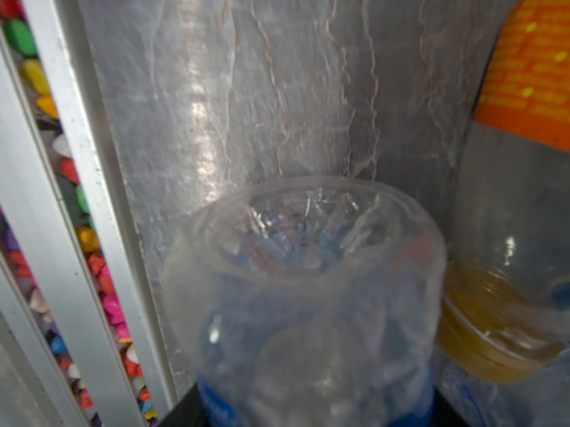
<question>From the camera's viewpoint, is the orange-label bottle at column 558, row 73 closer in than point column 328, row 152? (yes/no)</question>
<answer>yes</answer>
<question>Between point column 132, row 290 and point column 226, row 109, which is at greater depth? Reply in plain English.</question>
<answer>Point column 132, row 290 is the farther one.</answer>
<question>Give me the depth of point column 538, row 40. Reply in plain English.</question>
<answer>2.1 inches, roughly.</answer>
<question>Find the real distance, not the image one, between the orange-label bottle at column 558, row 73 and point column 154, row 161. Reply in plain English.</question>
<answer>That's roughly 4.7 inches.</answer>
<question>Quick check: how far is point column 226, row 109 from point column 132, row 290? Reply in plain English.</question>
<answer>roughly 3.4 inches</answer>
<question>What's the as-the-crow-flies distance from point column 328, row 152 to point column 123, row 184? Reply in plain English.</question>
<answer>Just about 3.1 inches.</answer>
